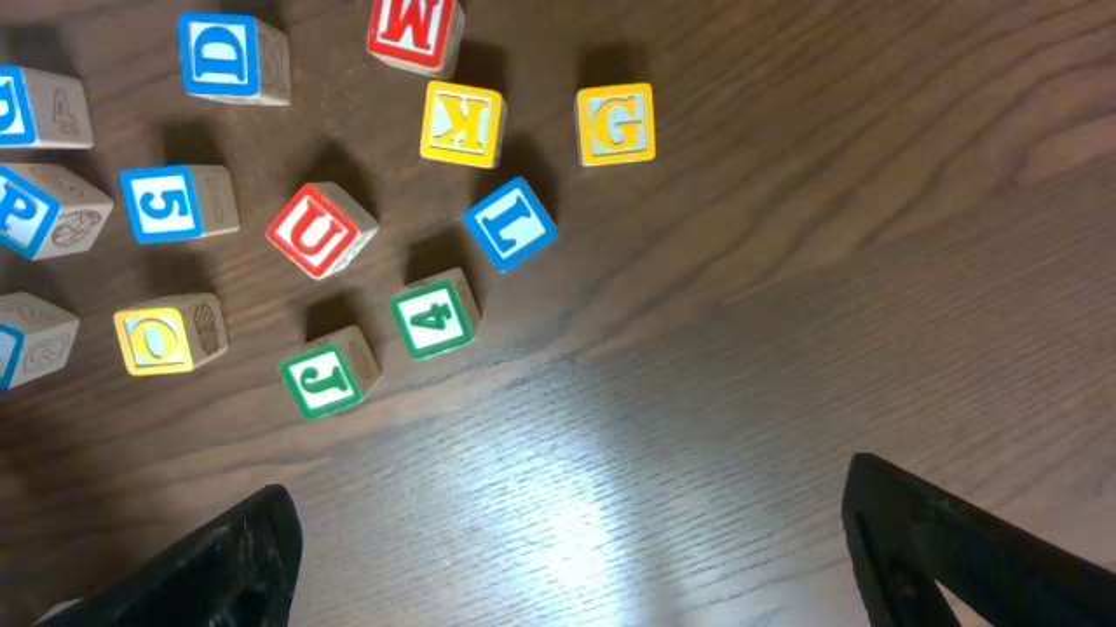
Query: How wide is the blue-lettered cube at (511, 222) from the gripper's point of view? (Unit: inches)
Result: 1.3 in
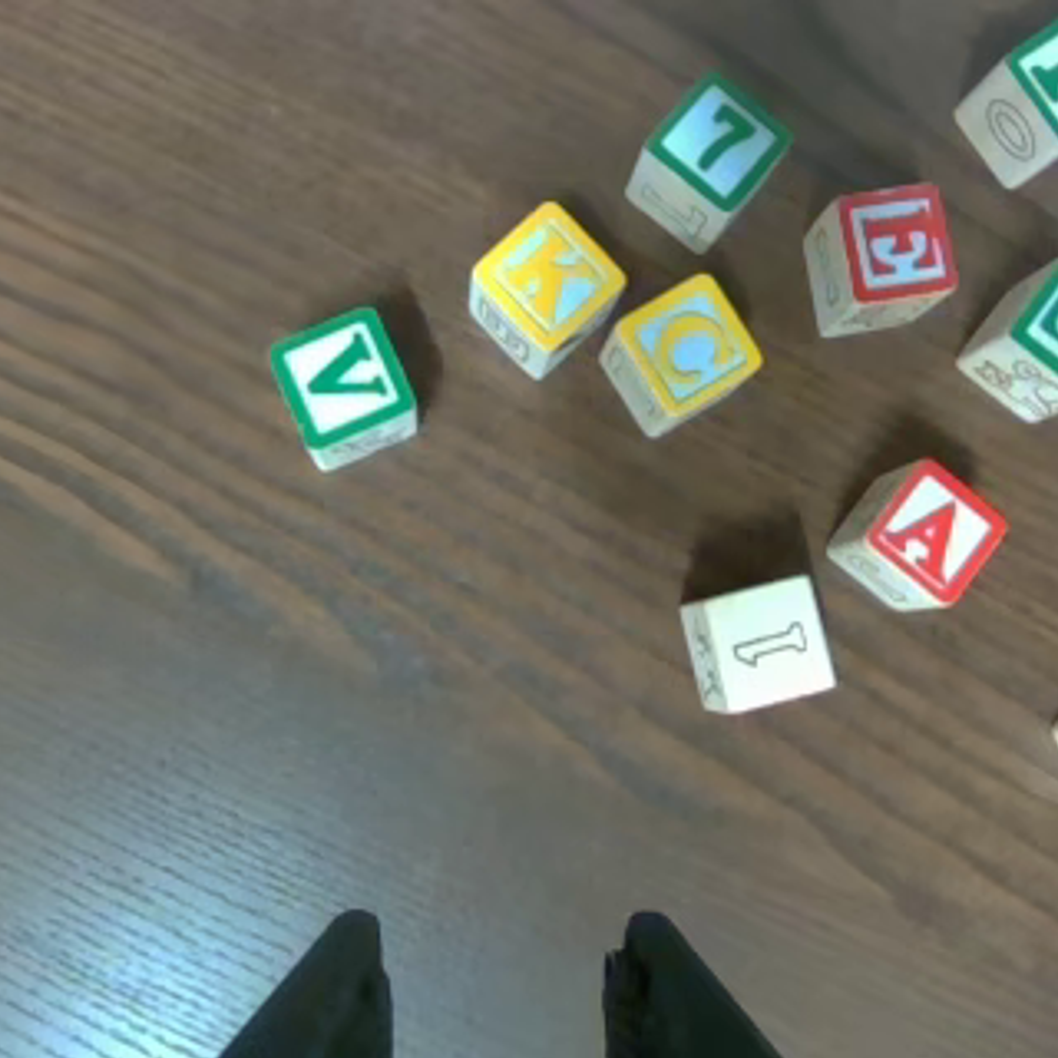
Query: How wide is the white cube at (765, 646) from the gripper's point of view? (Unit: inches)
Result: 1.4 in
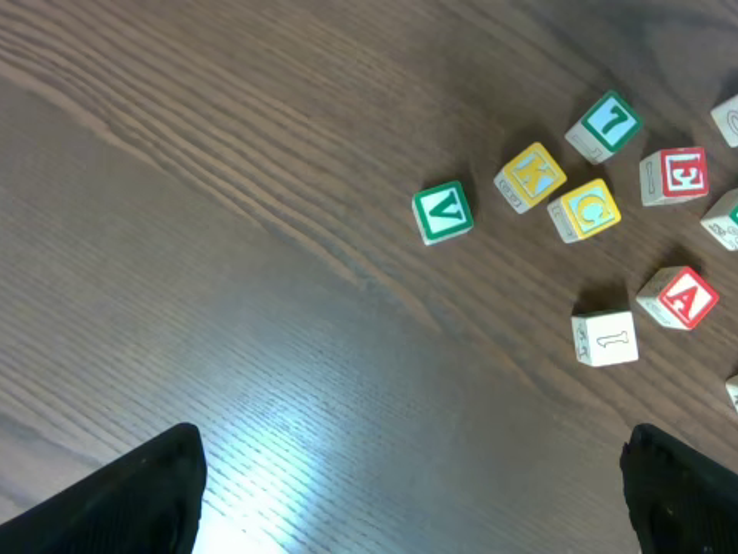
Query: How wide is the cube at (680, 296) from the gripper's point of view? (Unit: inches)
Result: 1.5 in
